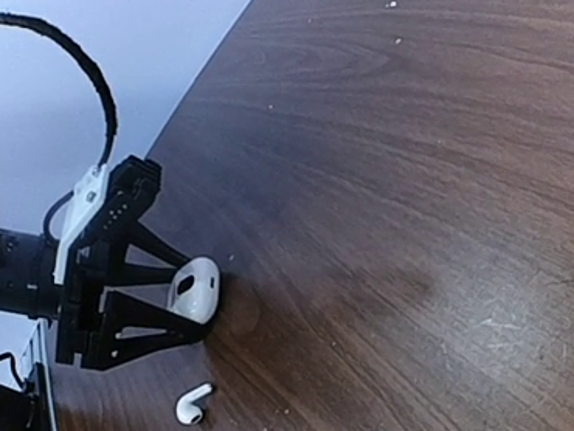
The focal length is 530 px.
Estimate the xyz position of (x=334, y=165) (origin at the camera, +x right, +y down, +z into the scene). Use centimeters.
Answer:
(3.1, -3.3, 34.6)

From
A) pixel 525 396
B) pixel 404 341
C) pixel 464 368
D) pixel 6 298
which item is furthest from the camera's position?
pixel 6 298

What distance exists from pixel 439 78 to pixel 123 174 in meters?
0.196

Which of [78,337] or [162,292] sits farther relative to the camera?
[162,292]

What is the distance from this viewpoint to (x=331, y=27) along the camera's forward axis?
18.08 inches

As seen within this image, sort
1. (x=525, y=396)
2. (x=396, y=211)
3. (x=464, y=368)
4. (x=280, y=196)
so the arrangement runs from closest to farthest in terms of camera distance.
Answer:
(x=525, y=396), (x=464, y=368), (x=396, y=211), (x=280, y=196)

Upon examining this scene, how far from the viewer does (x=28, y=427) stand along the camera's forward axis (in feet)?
1.770

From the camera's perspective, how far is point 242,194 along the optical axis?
424mm

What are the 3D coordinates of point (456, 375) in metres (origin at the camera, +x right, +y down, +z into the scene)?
(0.071, 0.066, 0.204)

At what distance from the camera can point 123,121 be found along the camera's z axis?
72.4cm

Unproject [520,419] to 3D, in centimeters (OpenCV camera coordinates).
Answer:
(8.7, 7.5, 17.3)

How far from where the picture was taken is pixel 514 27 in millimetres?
277

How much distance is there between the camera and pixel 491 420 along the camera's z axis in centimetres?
18.1

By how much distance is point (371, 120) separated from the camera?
0.339 metres

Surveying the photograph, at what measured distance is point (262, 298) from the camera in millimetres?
334

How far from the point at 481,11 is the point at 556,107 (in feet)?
0.364

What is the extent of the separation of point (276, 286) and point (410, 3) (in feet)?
0.773

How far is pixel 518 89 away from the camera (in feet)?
0.830

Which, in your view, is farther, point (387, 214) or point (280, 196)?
point (280, 196)

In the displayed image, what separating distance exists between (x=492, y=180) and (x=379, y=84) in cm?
14.0

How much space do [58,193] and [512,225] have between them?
64.8cm

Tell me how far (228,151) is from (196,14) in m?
0.345

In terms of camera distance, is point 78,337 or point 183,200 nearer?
point 78,337
